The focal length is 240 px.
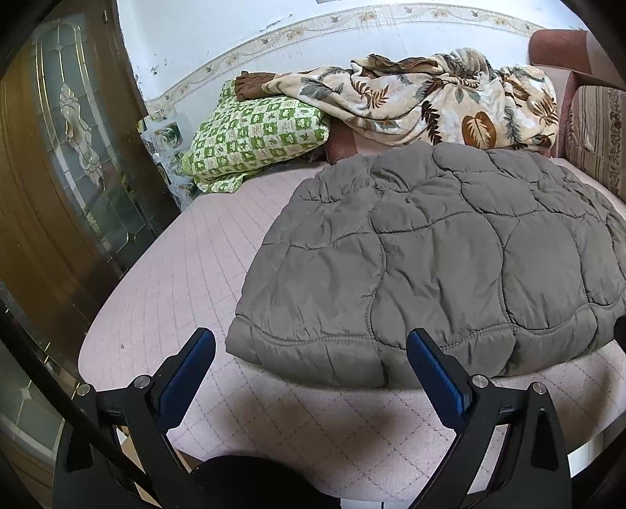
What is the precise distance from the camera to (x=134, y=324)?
1.115 feet

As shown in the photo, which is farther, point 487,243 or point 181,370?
point 487,243

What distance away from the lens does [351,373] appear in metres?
0.161

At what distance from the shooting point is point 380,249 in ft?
0.630

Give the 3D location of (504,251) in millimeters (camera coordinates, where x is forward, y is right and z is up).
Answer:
(138, 144, 7)

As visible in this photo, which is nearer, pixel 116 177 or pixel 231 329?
pixel 231 329

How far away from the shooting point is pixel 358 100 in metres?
0.548

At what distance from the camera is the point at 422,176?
24.9 cm

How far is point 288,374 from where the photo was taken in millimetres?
189

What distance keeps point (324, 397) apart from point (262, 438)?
71mm

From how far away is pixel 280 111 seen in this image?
0.569m

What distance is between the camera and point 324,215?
26.7 cm

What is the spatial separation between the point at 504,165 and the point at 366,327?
28.6cm

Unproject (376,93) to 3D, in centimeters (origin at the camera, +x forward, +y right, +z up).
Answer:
(58.3, 19.8, 51.0)

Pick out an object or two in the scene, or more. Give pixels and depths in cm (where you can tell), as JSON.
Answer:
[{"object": "green checked pillow", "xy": [254, 137], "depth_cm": 61.0}, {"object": "wooden glass-panelled door", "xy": [67, 165]}, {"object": "pink quilted sofa seat", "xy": [184, 274], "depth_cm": 42.0}, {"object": "grey quilted padded garment", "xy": [442, 259], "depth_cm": 15.8}]

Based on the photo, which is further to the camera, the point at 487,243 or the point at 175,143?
the point at 175,143

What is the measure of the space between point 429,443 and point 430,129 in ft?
2.283

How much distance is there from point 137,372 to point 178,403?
0.298 m
